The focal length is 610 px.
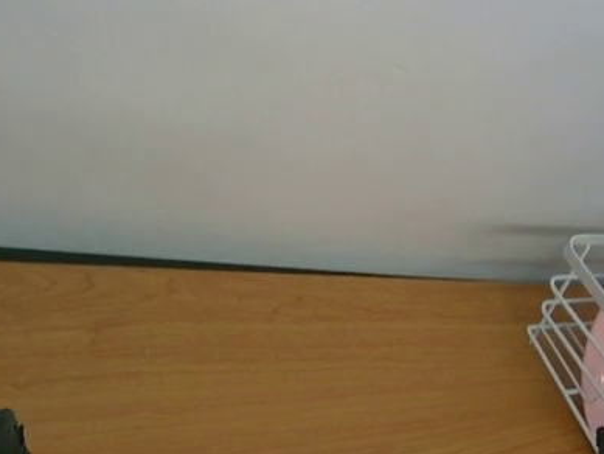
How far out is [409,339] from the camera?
0.497m

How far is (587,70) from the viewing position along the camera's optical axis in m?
0.444

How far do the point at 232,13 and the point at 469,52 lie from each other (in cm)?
16.5

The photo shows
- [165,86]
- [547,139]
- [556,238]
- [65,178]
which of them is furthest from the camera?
[556,238]

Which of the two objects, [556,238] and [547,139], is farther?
[556,238]

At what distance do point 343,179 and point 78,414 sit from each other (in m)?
0.253

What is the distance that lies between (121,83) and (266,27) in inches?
4.02

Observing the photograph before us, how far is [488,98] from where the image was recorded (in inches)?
17.59

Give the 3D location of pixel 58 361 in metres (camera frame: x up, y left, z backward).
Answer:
(-0.089, 0.161, -0.400)

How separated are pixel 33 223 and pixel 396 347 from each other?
30.1cm

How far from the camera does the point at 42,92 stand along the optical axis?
39.5 centimetres

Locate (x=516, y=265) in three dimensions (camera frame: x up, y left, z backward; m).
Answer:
(-0.037, -0.208, -0.590)

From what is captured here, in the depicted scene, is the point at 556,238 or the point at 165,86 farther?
the point at 556,238

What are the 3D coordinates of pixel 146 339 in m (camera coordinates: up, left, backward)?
(-0.080, 0.110, -0.431)

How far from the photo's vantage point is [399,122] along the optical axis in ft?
1.475

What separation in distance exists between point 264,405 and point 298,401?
25 millimetres

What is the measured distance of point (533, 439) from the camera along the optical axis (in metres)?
0.456

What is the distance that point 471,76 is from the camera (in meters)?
0.432

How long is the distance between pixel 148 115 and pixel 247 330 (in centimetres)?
17.3

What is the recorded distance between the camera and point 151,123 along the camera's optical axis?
0.422 m

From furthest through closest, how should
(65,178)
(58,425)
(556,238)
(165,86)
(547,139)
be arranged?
(556,238) → (547,139) → (65,178) → (165,86) → (58,425)

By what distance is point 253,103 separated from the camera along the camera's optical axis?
0.422 m

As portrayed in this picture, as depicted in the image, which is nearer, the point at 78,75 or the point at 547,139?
the point at 78,75
